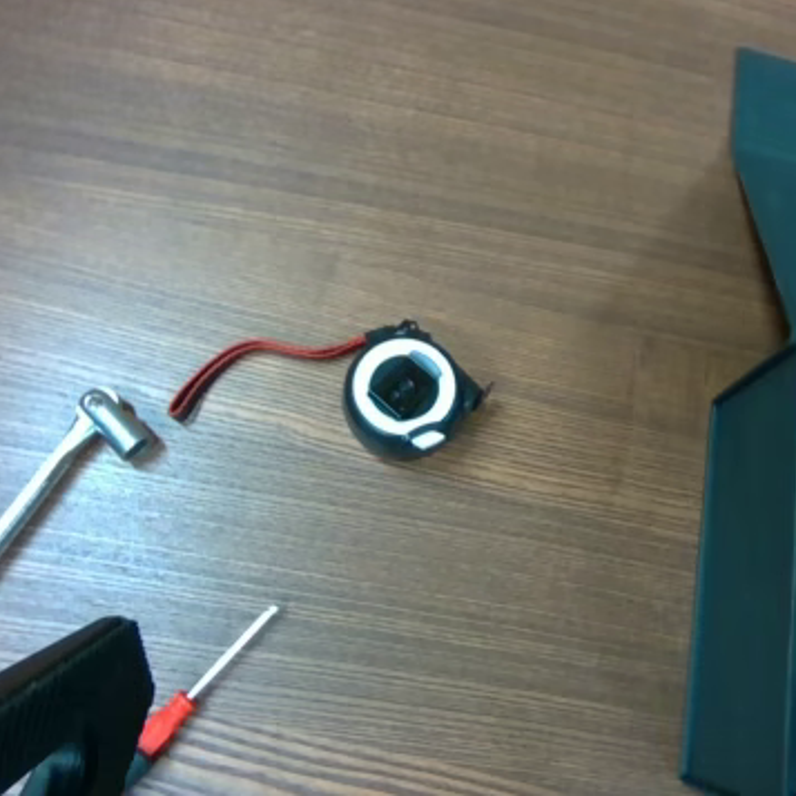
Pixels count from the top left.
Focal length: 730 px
Splitting the image with a vertical line between the small red-handled screwdriver at <168, 721> and the metal wrench at <12, 527>, is the small red-handled screwdriver at <168, 721> in the left or right part?
Answer:
right
To crop this photo so the small red-handled screwdriver at <168, 721> stays in but the metal wrench at <12, 527> is cut off, which side should I trim from, right or left?
Answer:
left
If the image were displayed upside down on a monitor, which of the metal wrench at <12, 527> or the small red-handled screwdriver at <168, 721> would a viewer see further up the screen?
Answer:
the small red-handled screwdriver
